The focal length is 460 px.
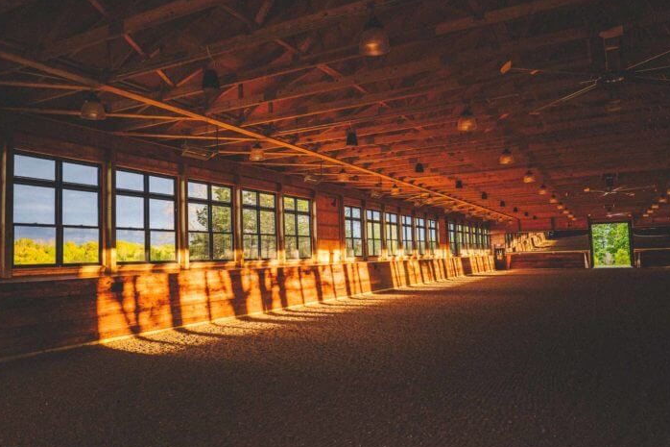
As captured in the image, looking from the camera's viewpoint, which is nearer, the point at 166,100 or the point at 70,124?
the point at 166,100

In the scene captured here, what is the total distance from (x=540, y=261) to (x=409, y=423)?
31.7 metres

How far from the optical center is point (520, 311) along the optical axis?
29.5ft

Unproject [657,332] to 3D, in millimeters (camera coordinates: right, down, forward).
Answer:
(4598, 1548, 6441)

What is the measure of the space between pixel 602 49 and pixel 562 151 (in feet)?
20.6

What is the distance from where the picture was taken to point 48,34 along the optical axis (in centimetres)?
545

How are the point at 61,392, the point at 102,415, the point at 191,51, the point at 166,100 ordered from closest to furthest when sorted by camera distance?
the point at 102,415 → the point at 61,392 → the point at 191,51 → the point at 166,100

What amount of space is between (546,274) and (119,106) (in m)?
21.6

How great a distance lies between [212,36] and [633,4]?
567 centimetres

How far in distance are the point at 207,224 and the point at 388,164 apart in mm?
5447

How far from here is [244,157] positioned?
12505 millimetres

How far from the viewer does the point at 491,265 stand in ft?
98.3

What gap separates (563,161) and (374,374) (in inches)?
418

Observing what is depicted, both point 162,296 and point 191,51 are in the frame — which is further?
point 162,296

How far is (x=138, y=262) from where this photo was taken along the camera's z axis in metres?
9.83

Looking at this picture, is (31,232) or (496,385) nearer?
(496,385)

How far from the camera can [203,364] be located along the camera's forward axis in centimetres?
541

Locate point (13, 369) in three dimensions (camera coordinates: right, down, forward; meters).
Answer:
(-3.88, 1.76, 5.60)

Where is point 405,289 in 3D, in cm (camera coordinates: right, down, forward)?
(244, 229, 1574)

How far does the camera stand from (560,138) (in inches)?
414

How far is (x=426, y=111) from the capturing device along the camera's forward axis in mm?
7972

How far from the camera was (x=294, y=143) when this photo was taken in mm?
10444

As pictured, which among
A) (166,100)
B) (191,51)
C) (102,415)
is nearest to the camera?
(102,415)
